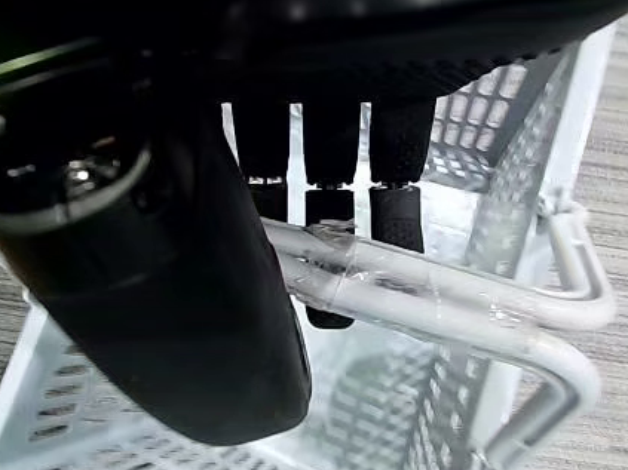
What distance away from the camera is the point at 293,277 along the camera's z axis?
0.10 m

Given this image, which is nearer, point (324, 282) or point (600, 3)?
point (600, 3)

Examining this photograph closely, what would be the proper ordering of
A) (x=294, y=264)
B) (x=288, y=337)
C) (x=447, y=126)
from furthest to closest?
1. (x=447, y=126)
2. (x=294, y=264)
3. (x=288, y=337)

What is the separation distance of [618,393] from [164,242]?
75.5 cm

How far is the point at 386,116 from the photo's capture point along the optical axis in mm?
129

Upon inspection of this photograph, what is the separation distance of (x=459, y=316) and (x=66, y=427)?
0.28m

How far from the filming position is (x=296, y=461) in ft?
1.26

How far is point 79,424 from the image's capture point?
283 mm

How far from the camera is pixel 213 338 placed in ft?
0.22

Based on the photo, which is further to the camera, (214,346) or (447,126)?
(447,126)

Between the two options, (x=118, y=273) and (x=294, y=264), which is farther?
(x=294, y=264)

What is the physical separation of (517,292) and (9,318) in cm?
70.9

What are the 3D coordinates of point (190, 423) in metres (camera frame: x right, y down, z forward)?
(-0.023, 0.035, 0.081)

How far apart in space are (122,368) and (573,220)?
0.14m

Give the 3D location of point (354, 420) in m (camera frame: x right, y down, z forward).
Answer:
(0.038, 0.179, 0.432)

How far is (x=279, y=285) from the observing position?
7.7 centimetres

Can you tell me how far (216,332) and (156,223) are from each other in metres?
0.02

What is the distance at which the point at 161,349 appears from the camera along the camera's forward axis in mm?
64

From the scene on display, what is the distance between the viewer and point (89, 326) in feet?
0.19

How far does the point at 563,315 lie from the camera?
0.383 feet

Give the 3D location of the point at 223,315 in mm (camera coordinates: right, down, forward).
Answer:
(-13, 12, 65)

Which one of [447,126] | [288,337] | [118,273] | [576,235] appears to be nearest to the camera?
[118,273]

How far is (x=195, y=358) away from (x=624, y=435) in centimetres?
73.2
